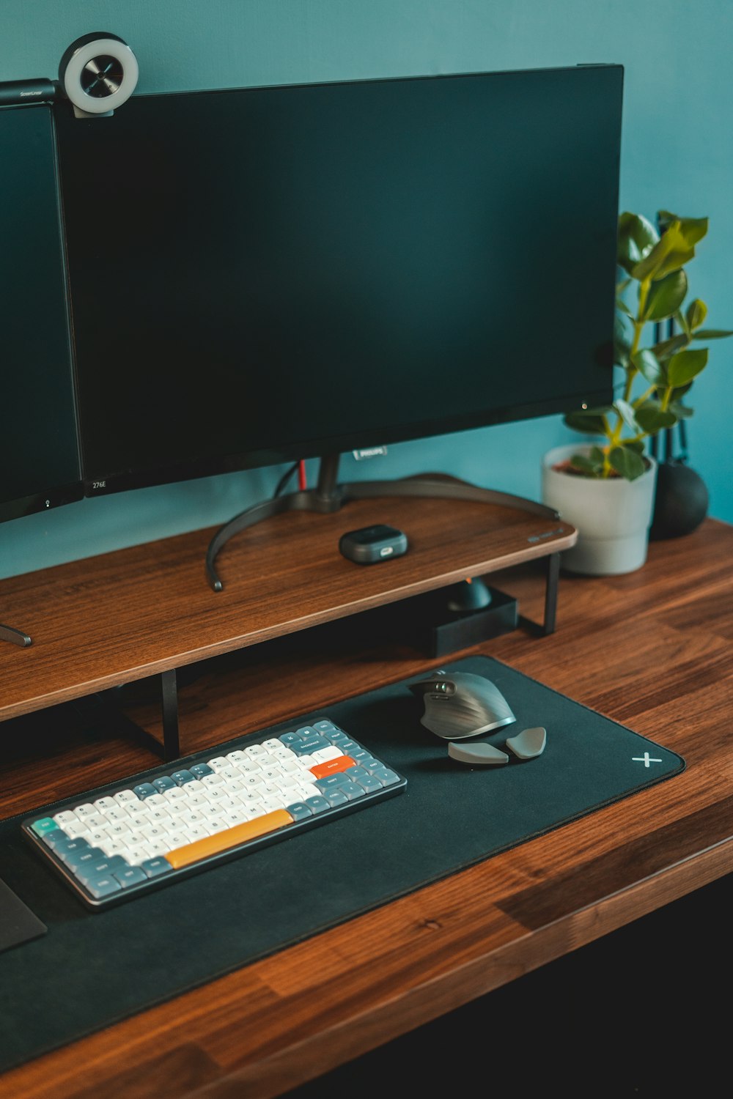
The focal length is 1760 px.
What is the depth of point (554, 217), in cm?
177.7
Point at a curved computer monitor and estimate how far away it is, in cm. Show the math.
Pixel: (336, 267)
Edges: (76, 320), (616, 206)
Size in pixels = sqrt((616 - 76)^2 + (320 - 206)^2) = 552 px
Actual size ≈ 52.3 cm
Depth = focal length * actual size / size in pixels = 1760 * 52.3 / 552 = 166.8 cm
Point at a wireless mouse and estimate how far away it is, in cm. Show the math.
Pixel: (462, 705)
Edges: (412, 692), (513, 714)
Size in pixels = sqrt((513 - 412)^2 + (714 - 692)^2) = 103 px
Actual size ≈ 9.3 cm
Depth = focal length * actual size / size in pixels = 1760 * 9.3 / 103 = 158.9 cm
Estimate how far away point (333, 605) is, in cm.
163.0
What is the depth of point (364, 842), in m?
1.448
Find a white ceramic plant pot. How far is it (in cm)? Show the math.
Pixel: (601, 514)
Edges: (554, 448), (638, 567)
Size in pixels = sqrt((638 - 554)^2 + (567 - 448)^2) = 146 px
Actual size ≈ 16.0 cm
Depth = focal length * actual size / size in pixels = 1760 * 16.0 / 146 = 192.9 cm
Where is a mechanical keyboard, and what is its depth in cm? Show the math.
Pixel: (206, 811)
Edges: (44, 857), (377, 758)
Size in pixels = sqrt((377 - 44)^2 + (857 - 758)^2) = 347 px
Actual size ≈ 28.8 cm
Depth = focal length * actual size / size in pixels = 1760 * 28.8 / 347 = 146.1 cm
